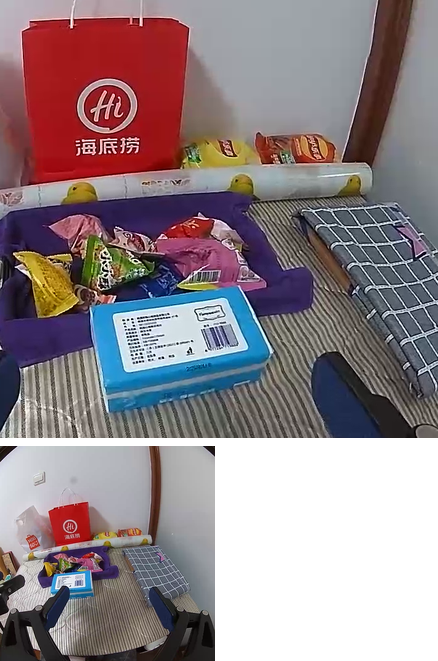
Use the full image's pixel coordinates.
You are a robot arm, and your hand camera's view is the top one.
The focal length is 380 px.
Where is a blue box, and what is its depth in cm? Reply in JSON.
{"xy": [179, 346], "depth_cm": 32.9}
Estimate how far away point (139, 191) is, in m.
0.544
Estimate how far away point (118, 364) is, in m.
0.311
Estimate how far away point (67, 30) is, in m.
0.421
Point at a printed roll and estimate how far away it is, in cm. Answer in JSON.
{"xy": [123, 191], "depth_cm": 53.8}
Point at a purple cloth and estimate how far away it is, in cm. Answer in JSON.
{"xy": [25, 333], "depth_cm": 35.4}
